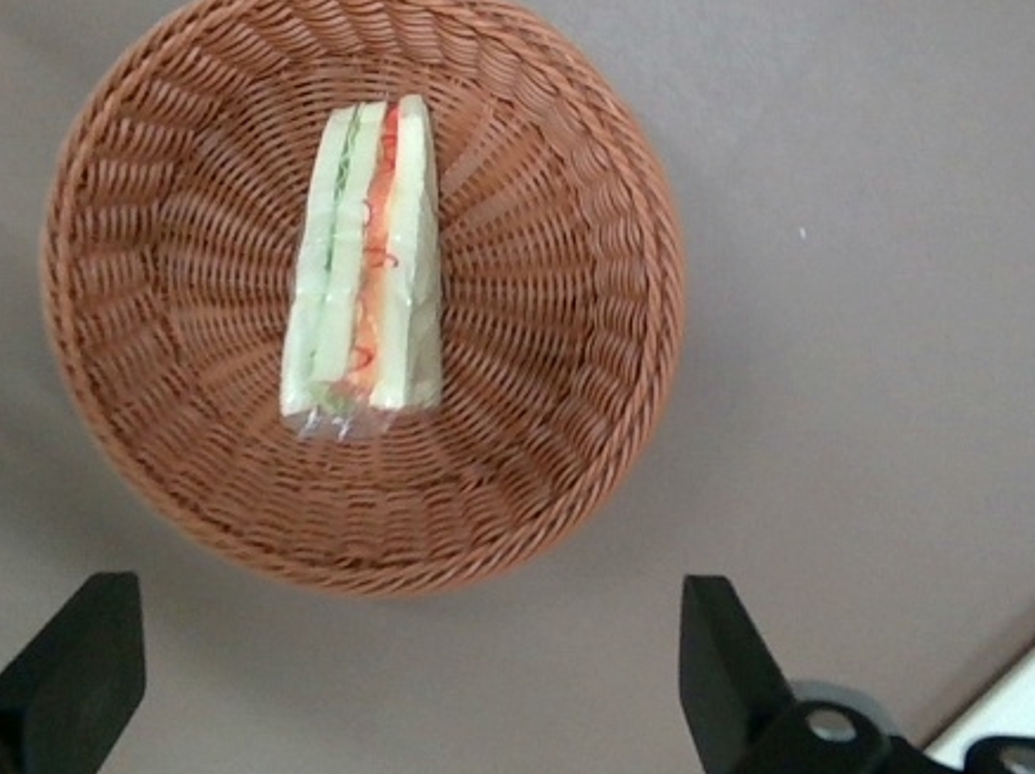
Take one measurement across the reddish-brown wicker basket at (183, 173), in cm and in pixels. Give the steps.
Physical span ≈ 28.9 cm
Edges: (43, 278), (680, 278)
Span in the image = 680 − 43 = 637 px
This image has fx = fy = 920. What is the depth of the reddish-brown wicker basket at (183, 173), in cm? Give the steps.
Distance from the camera = focal length × physical span ÷ span in the image = 920 × 28.9 ÷ 637 = 41.7 cm
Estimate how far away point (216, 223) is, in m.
0.45
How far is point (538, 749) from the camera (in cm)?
52.2
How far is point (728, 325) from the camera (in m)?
0.46
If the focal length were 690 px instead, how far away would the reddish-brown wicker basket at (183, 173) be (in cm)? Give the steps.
Distance from the camera = focal length × physical span ÷ span in the image = 690 × 28.9 ÷ 637 = 31.3 cm
